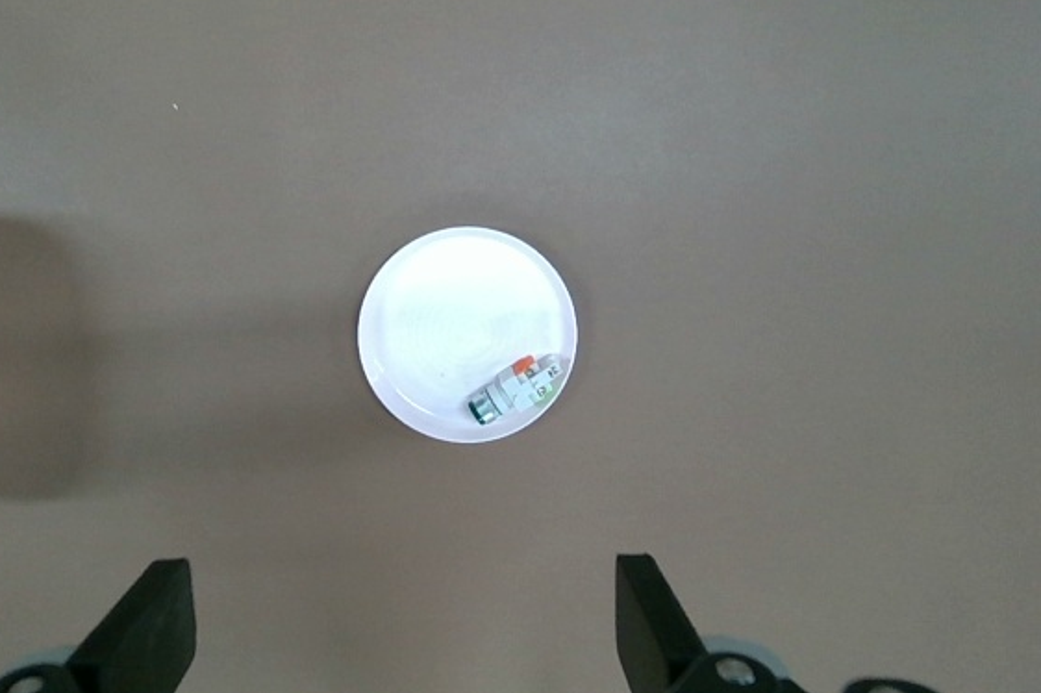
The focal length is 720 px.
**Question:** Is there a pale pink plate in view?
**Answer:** Yes.

